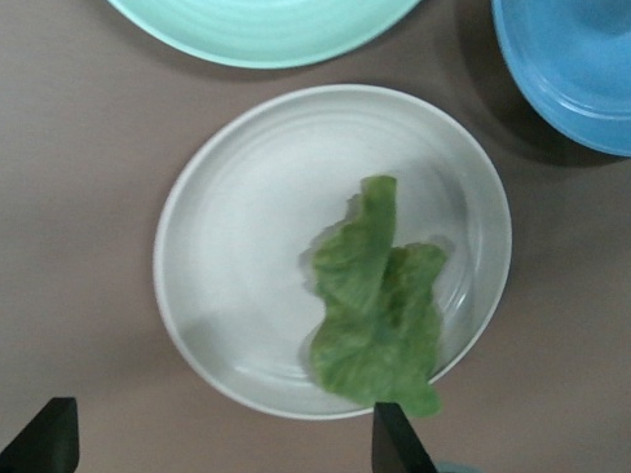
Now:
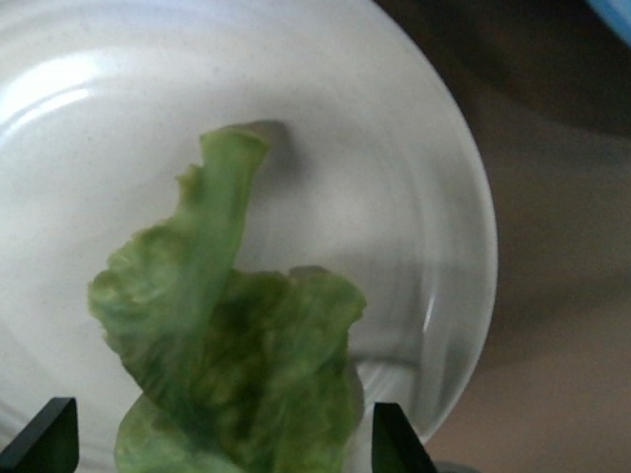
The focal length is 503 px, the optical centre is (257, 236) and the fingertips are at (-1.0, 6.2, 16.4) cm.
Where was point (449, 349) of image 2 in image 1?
[489, 279]
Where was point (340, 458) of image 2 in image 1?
[435, 350]
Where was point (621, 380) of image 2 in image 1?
[579, 299]
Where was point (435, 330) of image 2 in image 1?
[481, 270]
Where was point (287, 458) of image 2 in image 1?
[416, 342]
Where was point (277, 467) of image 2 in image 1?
[412, 346]
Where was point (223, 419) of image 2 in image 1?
[387, 318]
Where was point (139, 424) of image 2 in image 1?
[331, 334]
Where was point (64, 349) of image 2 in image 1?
[276, 302]
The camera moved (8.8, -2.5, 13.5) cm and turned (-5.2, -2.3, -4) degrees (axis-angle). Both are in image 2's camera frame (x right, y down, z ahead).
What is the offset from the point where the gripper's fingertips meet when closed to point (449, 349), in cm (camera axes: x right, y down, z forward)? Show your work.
Match in image 1: (489, 279)
Lens distortion: small
With the camera's turn undone = (489, 279) rotated by (5.2, 2.3, 4) degrees = (511, 251)
Disparity in y = 251 - 349 = -98 px
Pixels from centre = 251 - 236 = 15 px
Depth = (focal length * move down - pixels from centre * move ahead) / disparity = (503 * (-2.5) - 15 * 13.5) / (-98) = (-1257.5 - 202.5) / (-98) = -1460 / (-98) = 14.9 cm
Right of the camera = (x - centre x) * depth / focal length = (449 - 257) * 14.9 / 503 = 5.7 cm
Down from the camera = (y - centre y) * depth / focal length = (349 - 236) * 14.9 / 503 = 3.3 cm
Offset = (right, down, depth) - fingertips = (5.7, 3.3, 14.9) - (-1.0, 6.2, 16.4) = (6.7, -2.9, -1.5) cm
If I closed now, would that point be between the fingertips? no
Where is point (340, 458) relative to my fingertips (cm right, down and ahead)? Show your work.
Match in image 1: (435, 350)
Lens distortion: small
With the camera's turn undone = (435, 350) rotated by (5.2, 2.3, 4) degrees = (448, 317)
Disparity in y = 317 - 458 = -141 px
Pixels from centre = 317 - 236 = 81 px
Depth = (focal length * move down - pixels from centre * move ahead) / disparity = (503 * (-2.5) - 81 * 13.5) / (-141) = (-1257.5 - 1093.5) / (-141) = -2351 / (-141) = 16.7 cm
Right of the camera = (x - centre x) * depth / focal length = (340 - 257) * 16.7 / 503 = 2.8 cm
Down from the camera = (y - centre y) * depth / focal length = (458 - 236) * 16.7 / 503 = 7.4 cm
Offset = (right, down, depth) - fingertips = (2.8, 7.4, 16.7) - (-1.0, 6.2, 16.4) = (3.8, 1.2, 0.3) cm
If I closed now, would that point be between the fingertips? maybe
